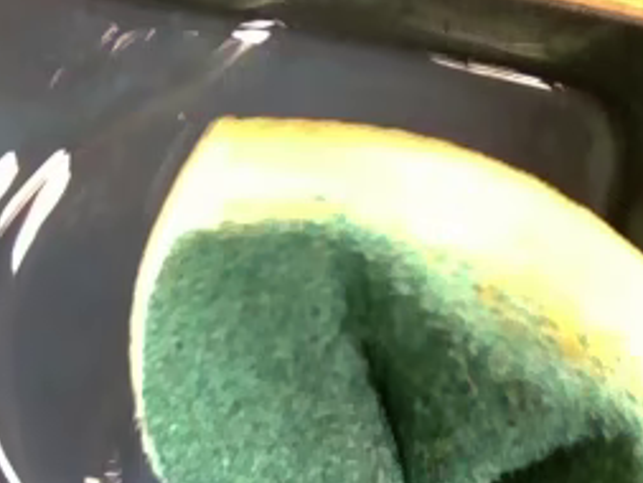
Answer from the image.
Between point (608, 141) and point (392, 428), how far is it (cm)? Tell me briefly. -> About 12.0 centimetres apart.
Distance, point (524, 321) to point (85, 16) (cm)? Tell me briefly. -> I get 11.9 centimetres.
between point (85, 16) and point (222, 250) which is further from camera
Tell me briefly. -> Point (85, 16) is the farther one.
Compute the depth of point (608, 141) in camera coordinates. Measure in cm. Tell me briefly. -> Roughly 17.5 centimetres.
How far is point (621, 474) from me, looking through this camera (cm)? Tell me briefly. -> Its depth is about 6.9 centimetres.
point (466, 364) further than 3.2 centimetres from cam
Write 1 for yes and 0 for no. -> 1
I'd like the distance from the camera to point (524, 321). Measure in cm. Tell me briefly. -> Maybe 6.8 centimetres.
